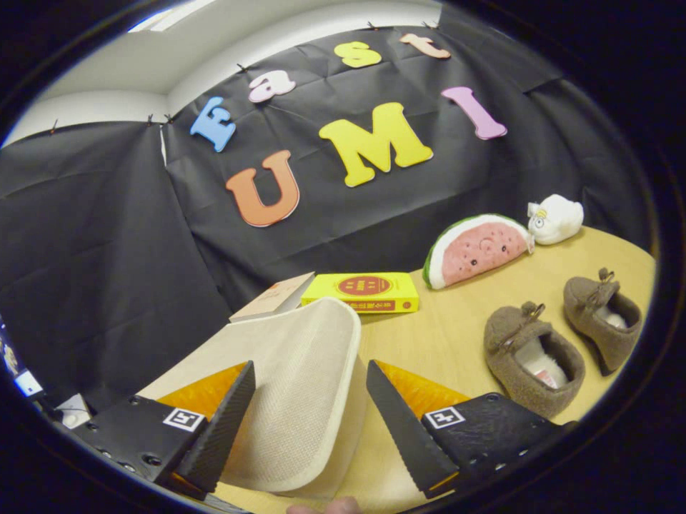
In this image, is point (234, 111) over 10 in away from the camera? yes
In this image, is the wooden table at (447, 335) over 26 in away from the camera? no
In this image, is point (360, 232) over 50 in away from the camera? no
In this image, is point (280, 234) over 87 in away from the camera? no
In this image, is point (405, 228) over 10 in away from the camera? yes
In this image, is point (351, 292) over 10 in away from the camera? yes
